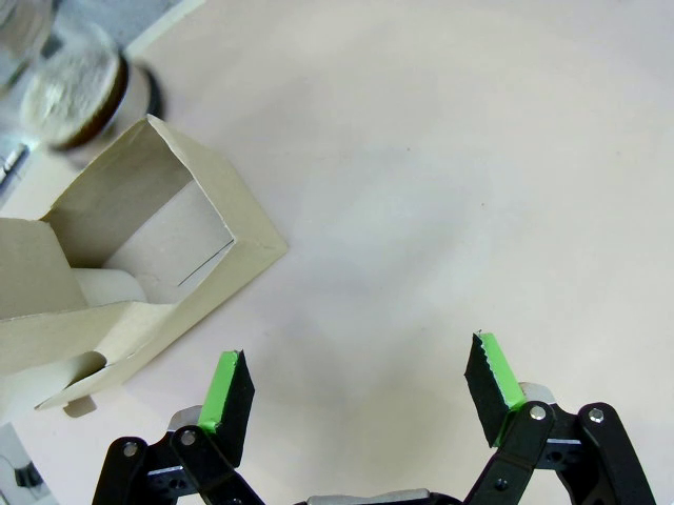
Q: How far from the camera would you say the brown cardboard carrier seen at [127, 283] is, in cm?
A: 25.2 cm.
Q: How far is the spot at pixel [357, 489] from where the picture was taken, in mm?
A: 233 mm.
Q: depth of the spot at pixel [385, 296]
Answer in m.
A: 0.238 m.
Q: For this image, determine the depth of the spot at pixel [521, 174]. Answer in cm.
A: 22.8 cm.
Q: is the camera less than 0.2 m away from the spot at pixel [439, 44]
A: No.
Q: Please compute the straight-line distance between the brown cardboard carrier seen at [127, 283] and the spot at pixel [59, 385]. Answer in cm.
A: 10.0 cm.
